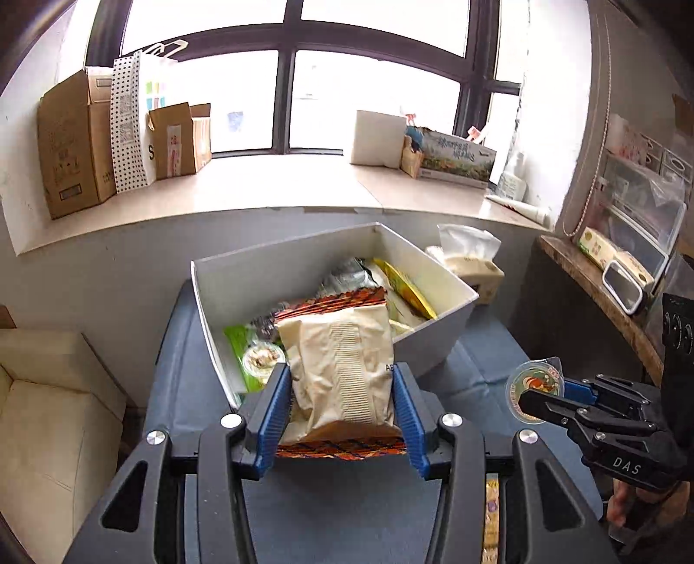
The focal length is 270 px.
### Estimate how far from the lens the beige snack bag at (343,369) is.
Approximately 11.4 centimetres

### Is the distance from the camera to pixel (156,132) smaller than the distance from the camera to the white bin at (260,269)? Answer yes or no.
No

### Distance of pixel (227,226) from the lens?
Approximately 40.6 centimetres

